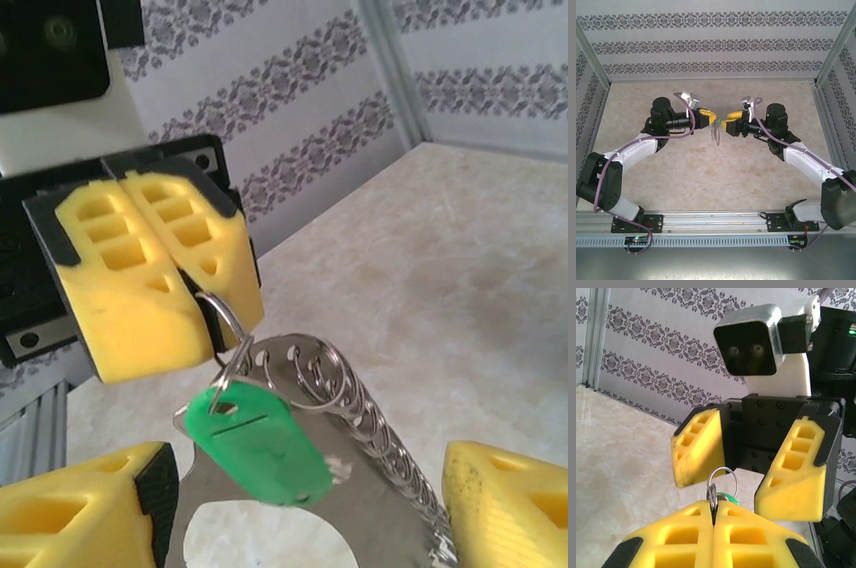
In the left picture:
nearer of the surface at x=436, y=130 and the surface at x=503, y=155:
the surface at x=503, y=155
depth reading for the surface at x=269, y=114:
733 mm
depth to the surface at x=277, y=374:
112 mm
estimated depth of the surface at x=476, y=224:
546 mm
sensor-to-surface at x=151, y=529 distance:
83 mm
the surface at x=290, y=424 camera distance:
113 mm
